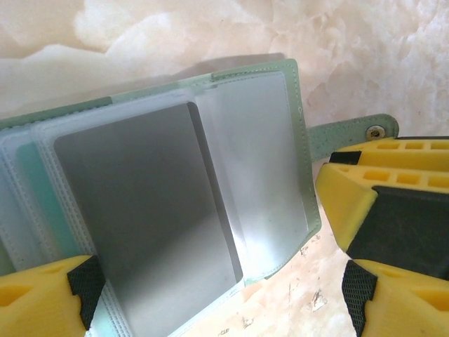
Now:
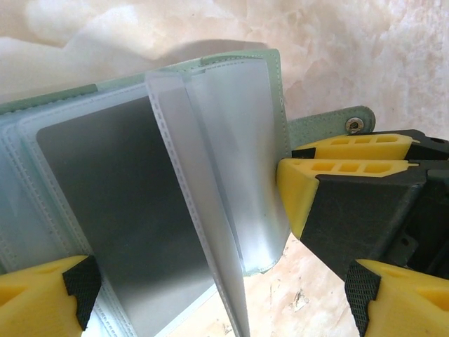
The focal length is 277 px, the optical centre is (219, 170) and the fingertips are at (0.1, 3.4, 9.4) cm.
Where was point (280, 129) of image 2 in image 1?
[299, 137]
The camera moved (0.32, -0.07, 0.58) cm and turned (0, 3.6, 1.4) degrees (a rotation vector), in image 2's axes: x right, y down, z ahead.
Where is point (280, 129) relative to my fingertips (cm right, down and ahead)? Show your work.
Same point in image 1: (299, 137)
Lens distortion: small
With the camera's turn undone = (299, 137) rotated by (0, -3.6, -1.4) degrees = (280, 136)
Parallax in y = 136 − 129 = 7 px, too small to triangulate
Estimated depth ≈ 15.3 cm
Right of the camera = (x − centre x) × depth ÷ focal length = (280 − 219) × 15.3 ÷ 277 = 3.4 cm
Down from the camera = (y − centre y) × depth ÷ focal length = (129 − 170) × 15.3 ÷ 277 = -2.3 cm
From the fingertips = (right, down, depth) − fingertips = (3.4, -2.3, 15.3) − (0.1, 3.4, 9.4) = (3.3, -5.7, 5.9) cm
Between the fingers? no
